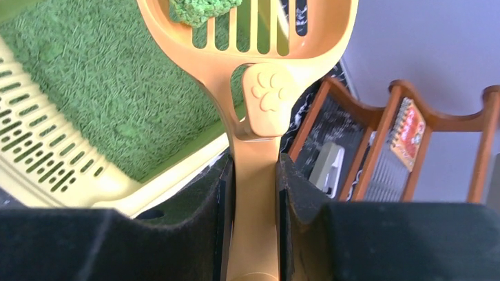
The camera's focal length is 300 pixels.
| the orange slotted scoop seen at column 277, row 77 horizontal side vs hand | Right |
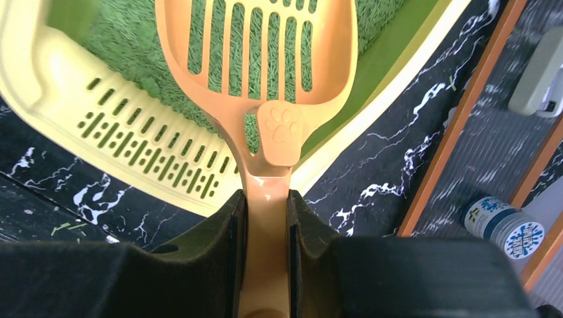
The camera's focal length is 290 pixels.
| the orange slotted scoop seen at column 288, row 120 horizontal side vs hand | Right |
